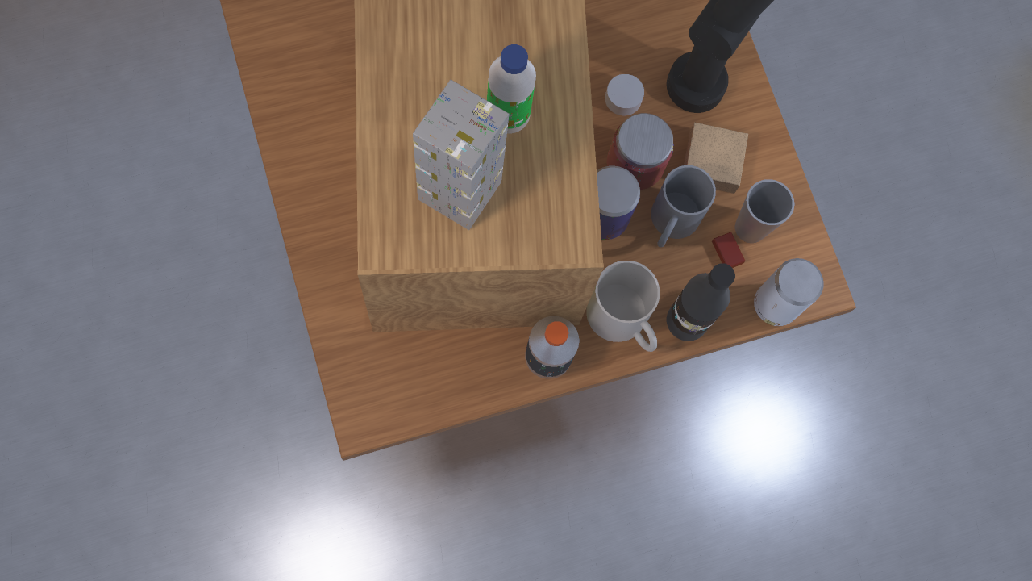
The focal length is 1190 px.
How far does the jar at <642, 148> lie from the point of view of this shot? Tell me briefly.
=> In camera coordinates, the jar at <642, 148> has a depth of 1.65 m.
From this vantage point, how far off is the bottle at <551, 347>? Tell me briefly.
=> The bottle at <551, 347> lies at roughly 1.54 m from the camera.
between the box at <459, 153> and pixel <468, 72> which is further from camera
Tell me briefly.
=> Of the box at <459, 153> and pixel <468, 72>, the more remote from the camera is pixel <468, 72>.
Work out how far pixel <572, 129> is from the bottle at <551, 347>. Tell me briefly.
=> A straight line from pixel <572, 129> to the bottle at <551, 347> would be 0.29 m long.
